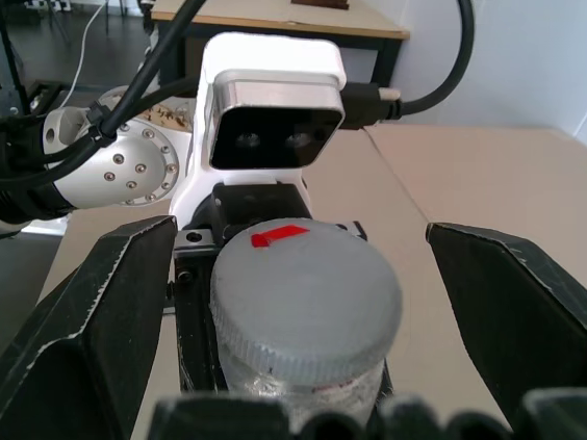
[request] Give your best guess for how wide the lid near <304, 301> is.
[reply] 44 millimeters
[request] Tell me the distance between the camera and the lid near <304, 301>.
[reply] 92 millimeters
